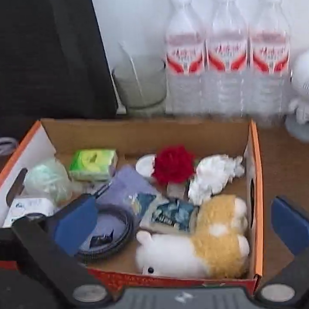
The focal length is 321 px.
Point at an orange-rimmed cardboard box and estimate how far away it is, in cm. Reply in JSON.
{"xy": [256, 179], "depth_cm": 33.9}
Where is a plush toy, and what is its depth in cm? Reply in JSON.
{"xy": [202, 248], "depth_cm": 29.5}
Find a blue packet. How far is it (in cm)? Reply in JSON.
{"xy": [172, 213], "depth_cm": 34.4}
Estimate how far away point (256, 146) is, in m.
0.38
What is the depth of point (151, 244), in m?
0.31
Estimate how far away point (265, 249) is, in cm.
34.5
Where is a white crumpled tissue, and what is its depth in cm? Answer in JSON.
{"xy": [214, 171], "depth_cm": 40.6}
